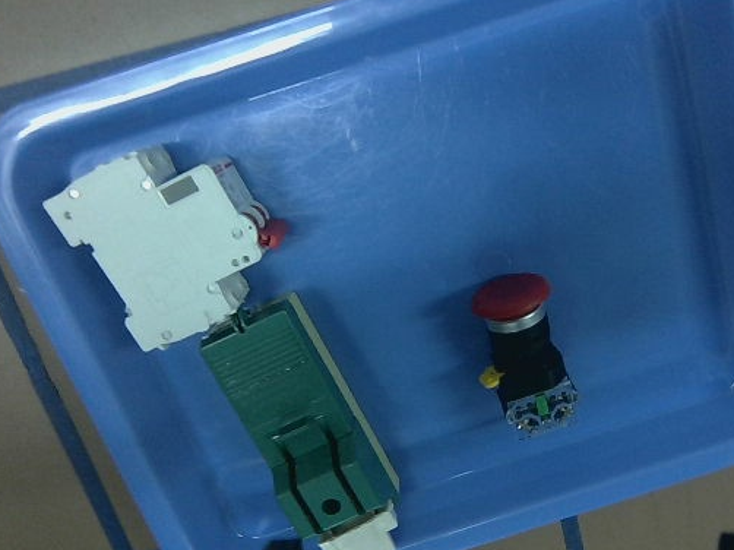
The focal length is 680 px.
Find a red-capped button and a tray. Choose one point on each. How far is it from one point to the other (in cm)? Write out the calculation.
Red-capped button: at (522, 353), depth ~ 31.6 cm
Tray: at (595, 116), depth ~ 31.7 cm
Offset in the image plane ~ 11.6 cm
Depth offset = 31.7 - 31.6 = 0.1 cm
Total distance = sqrt(offset in the image plane**2 + depth offset**2) = sqrt(11.6**2 + 0.1**2) = 11.6 cm
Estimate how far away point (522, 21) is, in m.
0.301
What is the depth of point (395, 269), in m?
0.330
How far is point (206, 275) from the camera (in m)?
0.285
